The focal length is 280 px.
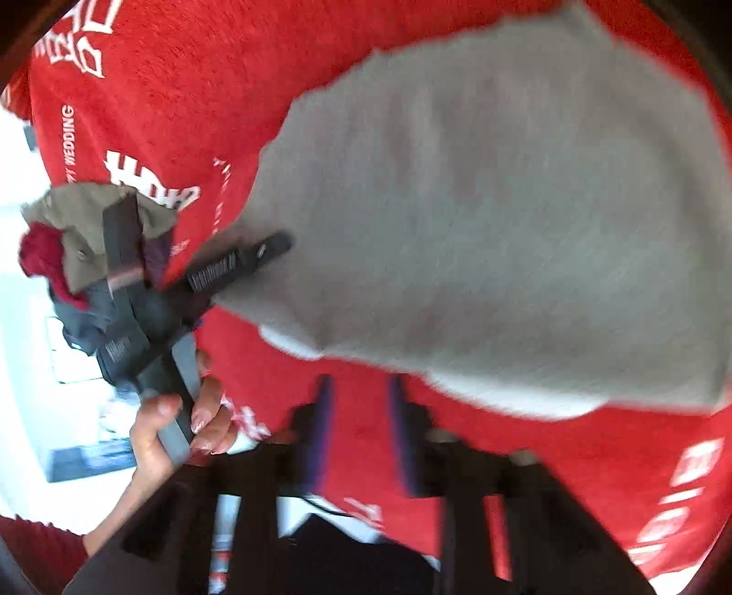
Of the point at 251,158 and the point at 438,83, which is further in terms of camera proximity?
the point at 251,158

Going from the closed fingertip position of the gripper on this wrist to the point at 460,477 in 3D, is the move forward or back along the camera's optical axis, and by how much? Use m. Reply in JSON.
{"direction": "back", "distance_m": 0.069}

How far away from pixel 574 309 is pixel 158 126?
1.771 ft

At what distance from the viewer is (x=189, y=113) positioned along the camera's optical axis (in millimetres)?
260

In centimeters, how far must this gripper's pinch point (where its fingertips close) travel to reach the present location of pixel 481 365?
7.2

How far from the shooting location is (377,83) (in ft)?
0.65

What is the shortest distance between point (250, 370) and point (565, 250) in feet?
1.20

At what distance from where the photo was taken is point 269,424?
1.101 ft

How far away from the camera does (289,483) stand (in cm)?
6.6

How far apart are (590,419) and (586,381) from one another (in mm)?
41

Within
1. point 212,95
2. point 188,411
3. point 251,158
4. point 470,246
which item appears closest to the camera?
point 188,411

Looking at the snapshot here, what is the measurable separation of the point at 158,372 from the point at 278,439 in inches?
2.99

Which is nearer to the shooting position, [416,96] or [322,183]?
[416,96]

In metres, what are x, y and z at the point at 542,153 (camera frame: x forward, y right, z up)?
(0.127, 0.113, 0.098)

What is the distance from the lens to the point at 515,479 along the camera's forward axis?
0.190 ft

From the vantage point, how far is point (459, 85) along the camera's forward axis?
0.515 ft

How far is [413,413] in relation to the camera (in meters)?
0.09

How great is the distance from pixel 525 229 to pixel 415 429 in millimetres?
127

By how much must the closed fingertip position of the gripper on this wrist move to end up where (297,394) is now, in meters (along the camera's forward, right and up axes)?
(0.160, -0.068, -0.052)

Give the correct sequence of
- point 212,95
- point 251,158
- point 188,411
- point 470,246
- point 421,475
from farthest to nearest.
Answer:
point 251,158 > point 212,95 > point 470,246 > point 188,411 > point 421,475

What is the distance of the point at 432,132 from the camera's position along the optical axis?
0.17 metres

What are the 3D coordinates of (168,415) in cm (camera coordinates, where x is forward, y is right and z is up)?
(10.3, -8.9, -4.8)

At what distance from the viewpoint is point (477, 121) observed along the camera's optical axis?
0.15m

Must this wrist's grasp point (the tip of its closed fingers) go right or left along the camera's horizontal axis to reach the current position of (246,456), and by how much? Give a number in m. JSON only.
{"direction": "left", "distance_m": 0.035}

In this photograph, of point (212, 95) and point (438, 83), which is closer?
point (438, 83)

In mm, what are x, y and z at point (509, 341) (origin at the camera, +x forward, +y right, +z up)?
(141, 84, -16)

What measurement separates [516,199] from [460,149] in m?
0.06
